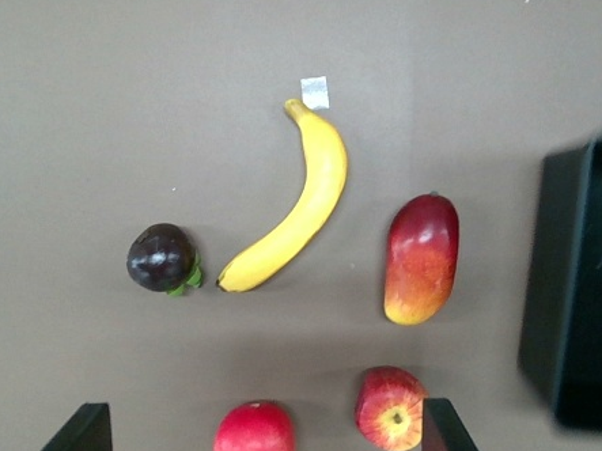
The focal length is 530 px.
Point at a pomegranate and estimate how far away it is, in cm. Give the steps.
Pixel: (254, 444)
Opposite edges: (212, 448), (295, 448)
Span in the image = 295 - 212 = 83 px
Actual span ≈ 7.5 cm
Depth = focal length × actual span / span in the image = 530 × 7.5 / 83 = 47.9 cm
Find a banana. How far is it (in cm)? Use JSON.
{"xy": [318, 196], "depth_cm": 47.2}
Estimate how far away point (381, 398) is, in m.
0.462
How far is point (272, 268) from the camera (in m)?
0.484
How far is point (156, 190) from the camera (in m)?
0.509
